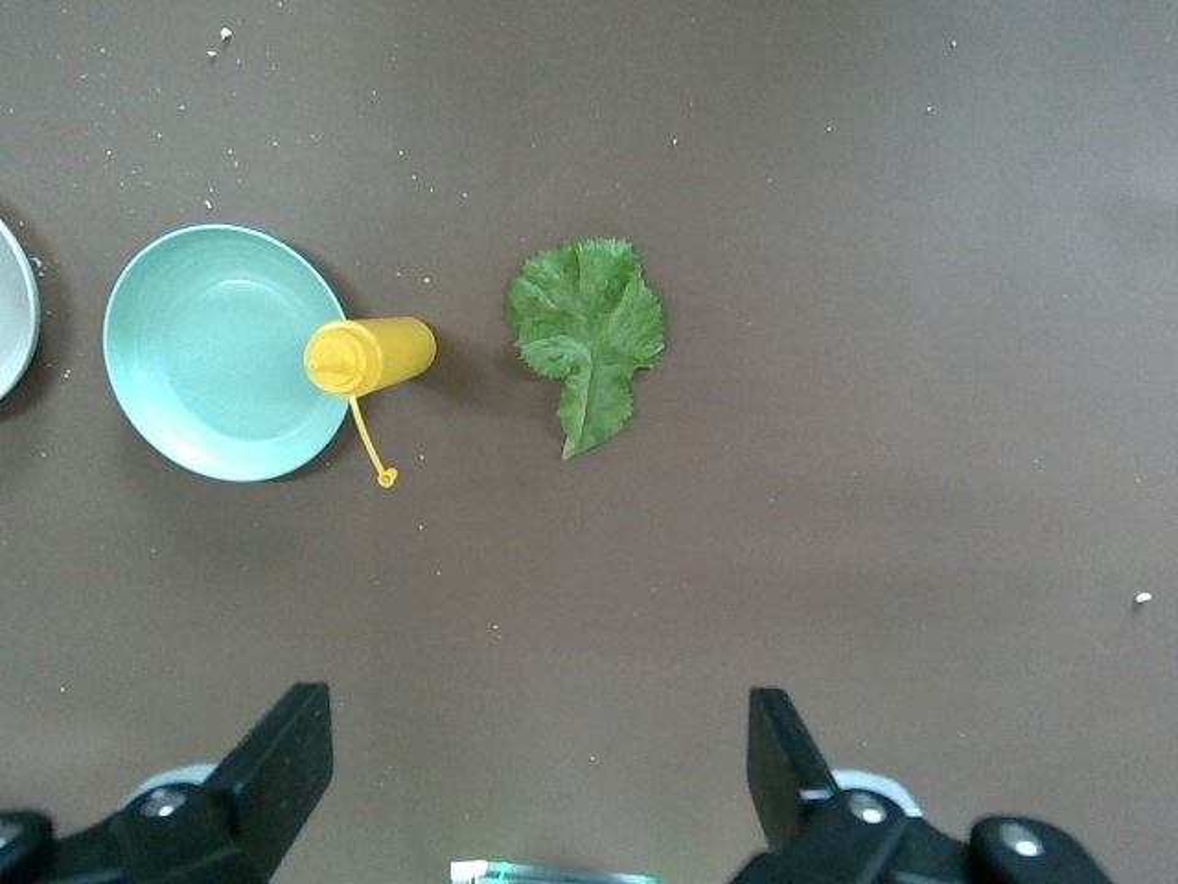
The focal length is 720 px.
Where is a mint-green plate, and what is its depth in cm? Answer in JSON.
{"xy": [214, 312], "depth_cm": 56.2}
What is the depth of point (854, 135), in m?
0.520
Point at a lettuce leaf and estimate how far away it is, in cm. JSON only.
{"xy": [582, 312], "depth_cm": 54.8}
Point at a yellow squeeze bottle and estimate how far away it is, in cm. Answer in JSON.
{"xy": [354, 358], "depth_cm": 41.8}
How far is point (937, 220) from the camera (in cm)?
53.0
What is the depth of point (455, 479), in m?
0.589
